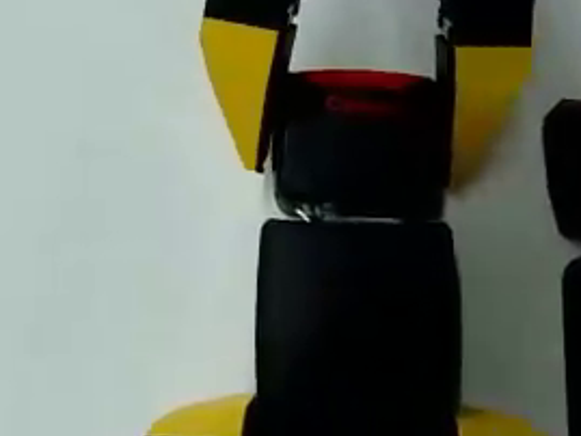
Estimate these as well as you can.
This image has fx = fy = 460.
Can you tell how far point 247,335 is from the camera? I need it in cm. approximately 13.9 cm
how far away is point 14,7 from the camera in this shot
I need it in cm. approximately 20.6 cm
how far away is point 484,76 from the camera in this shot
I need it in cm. approximately 11.0 cm
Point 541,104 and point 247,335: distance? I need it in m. approximately 0.137 m
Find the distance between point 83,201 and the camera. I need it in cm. approximately 16.0 cm
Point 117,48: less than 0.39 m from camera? yes
